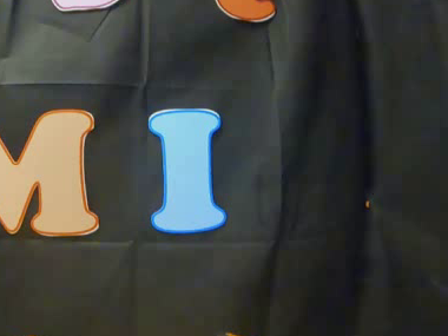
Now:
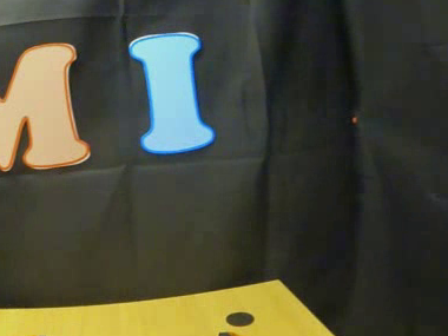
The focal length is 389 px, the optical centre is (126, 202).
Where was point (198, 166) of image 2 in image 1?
[206, 248]
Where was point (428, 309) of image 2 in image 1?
out of view
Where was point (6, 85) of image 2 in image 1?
[21, 147]
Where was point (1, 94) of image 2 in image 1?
[15, 156]
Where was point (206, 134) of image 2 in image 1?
[218, 217]
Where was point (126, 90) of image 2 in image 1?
[142, 164]
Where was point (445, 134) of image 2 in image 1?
out of view
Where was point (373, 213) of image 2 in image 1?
[376, 299]
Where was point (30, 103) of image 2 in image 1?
[43, 168]
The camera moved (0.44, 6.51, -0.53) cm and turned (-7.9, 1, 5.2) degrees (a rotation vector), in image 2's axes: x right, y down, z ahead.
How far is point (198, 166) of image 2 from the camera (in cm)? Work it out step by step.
In image 1: (206, 248)
Lens distortion: too large to triangulate
Depth by eye: about 79.2 cm
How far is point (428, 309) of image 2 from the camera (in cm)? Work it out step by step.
In image 1: out of view, so can't triangulate
Depth by eye: about 60.6 cm
